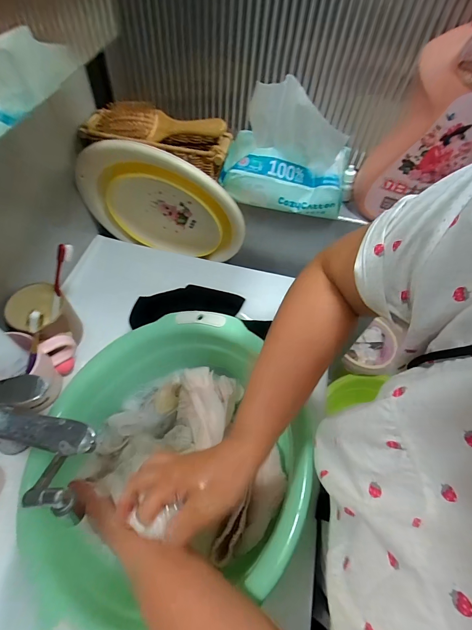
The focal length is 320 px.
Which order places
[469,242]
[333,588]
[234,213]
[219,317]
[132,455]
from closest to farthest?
1. [469,242]
2. [333,588]
3. [132,455]
4. [219,317]
5. [234,213]

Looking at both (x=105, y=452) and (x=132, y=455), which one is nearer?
(x=132, y=455)

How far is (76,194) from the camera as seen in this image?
58.5 centimetres

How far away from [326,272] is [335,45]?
0.34 meters

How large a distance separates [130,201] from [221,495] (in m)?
0.50

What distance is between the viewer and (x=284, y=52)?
0.60m

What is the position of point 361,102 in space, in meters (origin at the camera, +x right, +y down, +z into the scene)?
(0.192, -0.326, 0.495)

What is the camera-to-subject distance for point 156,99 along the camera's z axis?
594 mm

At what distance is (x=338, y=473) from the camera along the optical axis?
276 millimetres

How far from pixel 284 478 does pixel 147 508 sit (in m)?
0.20

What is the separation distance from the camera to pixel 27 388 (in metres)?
0.33

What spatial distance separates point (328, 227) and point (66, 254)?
42.1 cm

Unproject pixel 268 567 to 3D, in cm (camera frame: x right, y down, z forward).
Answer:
(3.1, 23.8, 30.3)

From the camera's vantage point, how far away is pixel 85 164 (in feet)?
1.64

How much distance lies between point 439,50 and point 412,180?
144mm

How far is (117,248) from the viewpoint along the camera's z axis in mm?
643

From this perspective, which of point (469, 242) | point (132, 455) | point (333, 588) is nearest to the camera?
point (469, 242)

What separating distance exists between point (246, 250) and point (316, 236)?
13.5cm

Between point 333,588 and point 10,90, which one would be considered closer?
point 333,588

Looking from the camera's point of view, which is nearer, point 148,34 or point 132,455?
point 132,455

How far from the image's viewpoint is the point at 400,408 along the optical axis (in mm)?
213

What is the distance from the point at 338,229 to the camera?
566 mm

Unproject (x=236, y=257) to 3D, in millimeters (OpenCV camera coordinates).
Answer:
(1, -114, 643)
